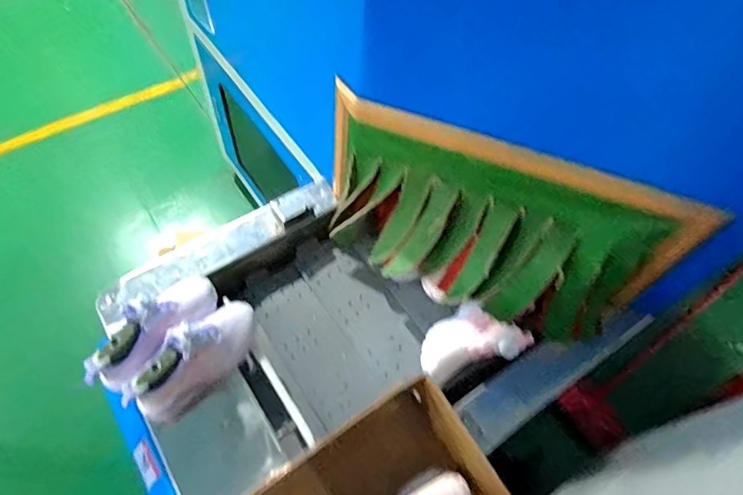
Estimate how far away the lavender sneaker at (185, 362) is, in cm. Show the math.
Opposite edges: (138, 406), (251, 305)
True size parallel to the image plane ≈ 23.9 cm
Apparent size = √((251 - 138)² + (406 - 305)²) = 152 px
Focal length ≈ 480 px
Depth = focal length × true size / apparent size = 480 × 23.9 / 152 = 75.5 cm
